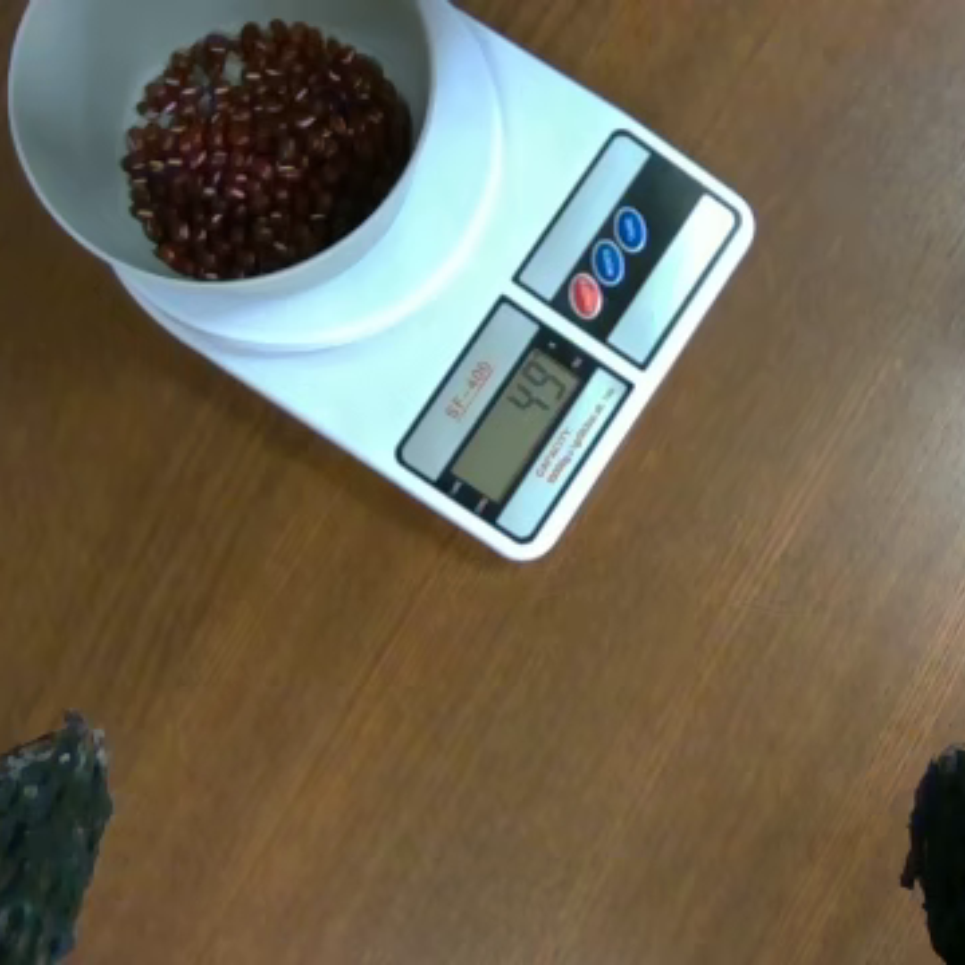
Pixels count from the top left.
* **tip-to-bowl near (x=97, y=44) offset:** Left 13.1 cm, up 7.7 cm, forward 22.6 cm.
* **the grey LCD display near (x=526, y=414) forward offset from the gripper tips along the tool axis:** 20.9 cm.
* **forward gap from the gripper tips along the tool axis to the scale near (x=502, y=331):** 22.2 cm.
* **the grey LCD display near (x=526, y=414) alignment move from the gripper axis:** Right 0.1 cm, down 3.8 cm.
